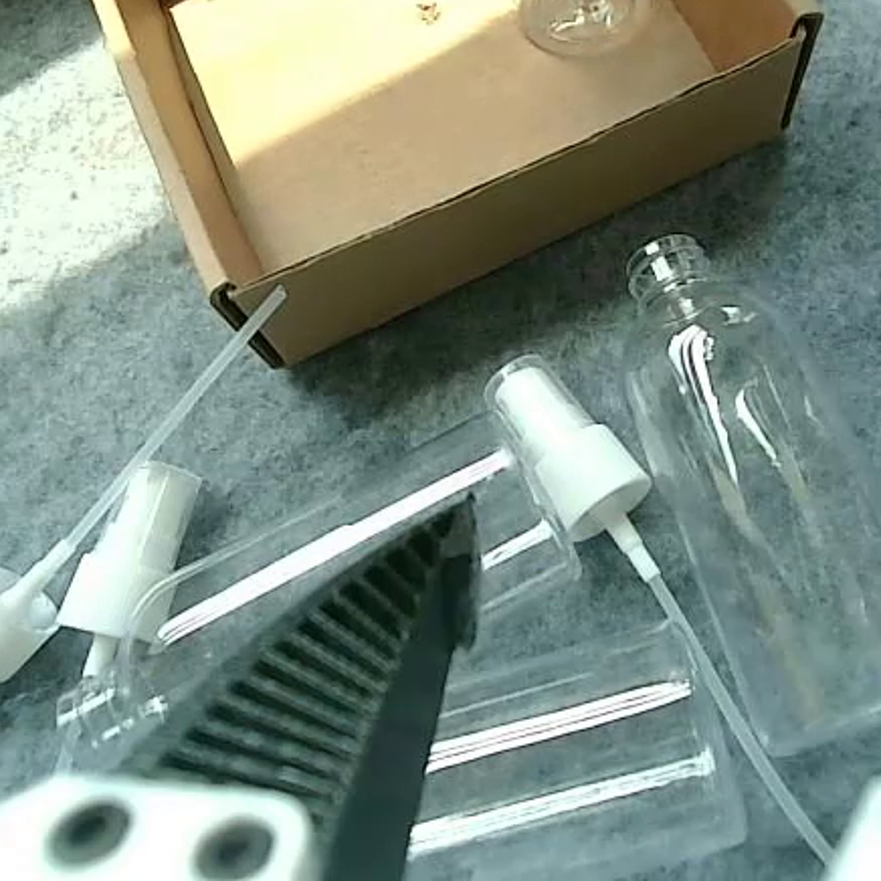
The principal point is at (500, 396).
**Question:** Report the vector from the camera to the bottle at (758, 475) as three numbers in millimeters, with axes x right, y down, z forward.
**Answer:** [60, 19, 211]

